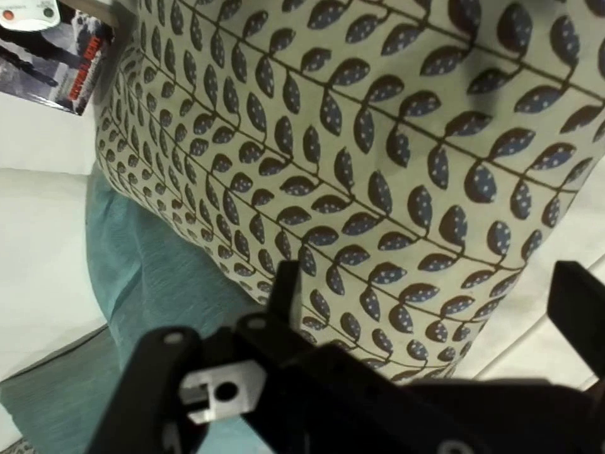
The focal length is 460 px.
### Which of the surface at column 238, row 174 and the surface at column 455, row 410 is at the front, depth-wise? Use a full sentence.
Out of the surface at column 238, row 174 and the surface at column 455, row 410, closest to the camera is the surface at column 455, row 410.

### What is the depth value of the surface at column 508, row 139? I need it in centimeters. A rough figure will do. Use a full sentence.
Measured from the camera, the surface at column 508, row 139 is 19 cm away.

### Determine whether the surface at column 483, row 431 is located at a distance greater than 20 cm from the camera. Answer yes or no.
no

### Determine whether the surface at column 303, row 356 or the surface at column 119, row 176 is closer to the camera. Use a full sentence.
Between the surface at column 303, row 356 and the surface at column 119, row 176, the one that comes first in depth is the surface at column 303, row 356.

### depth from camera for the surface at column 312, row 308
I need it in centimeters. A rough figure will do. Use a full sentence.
The estimated depth of the surface at column 312, row 308 from the camera is 27 cm.

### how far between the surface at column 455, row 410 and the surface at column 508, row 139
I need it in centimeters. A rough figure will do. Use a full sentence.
Measured in 3D, the distance from the surface at column 455, row 410 to the surface at column 508, row 139 is 14 cm.

